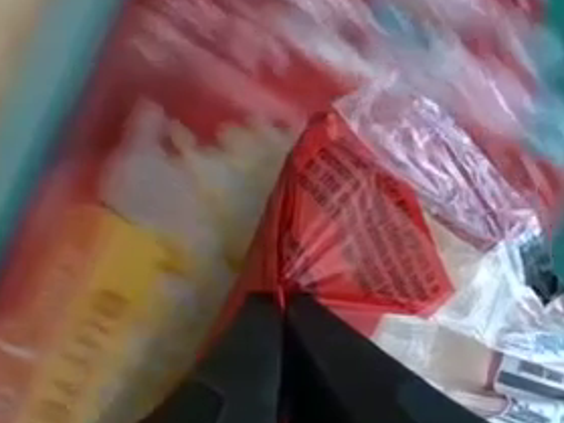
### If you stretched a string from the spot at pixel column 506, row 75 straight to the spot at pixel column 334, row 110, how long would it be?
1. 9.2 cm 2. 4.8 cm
2

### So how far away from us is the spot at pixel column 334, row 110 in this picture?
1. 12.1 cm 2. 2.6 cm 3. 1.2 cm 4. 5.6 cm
1

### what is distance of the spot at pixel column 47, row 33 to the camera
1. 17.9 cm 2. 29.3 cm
1

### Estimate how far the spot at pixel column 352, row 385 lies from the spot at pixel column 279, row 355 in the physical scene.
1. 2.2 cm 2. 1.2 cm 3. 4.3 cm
2

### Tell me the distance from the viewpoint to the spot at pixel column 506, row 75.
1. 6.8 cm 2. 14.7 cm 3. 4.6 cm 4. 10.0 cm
2

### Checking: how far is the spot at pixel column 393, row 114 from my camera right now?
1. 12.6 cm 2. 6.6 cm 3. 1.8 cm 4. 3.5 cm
1

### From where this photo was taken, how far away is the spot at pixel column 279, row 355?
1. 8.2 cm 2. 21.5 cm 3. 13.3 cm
1

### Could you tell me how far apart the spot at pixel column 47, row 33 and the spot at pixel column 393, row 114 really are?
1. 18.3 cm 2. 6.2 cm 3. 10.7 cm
3

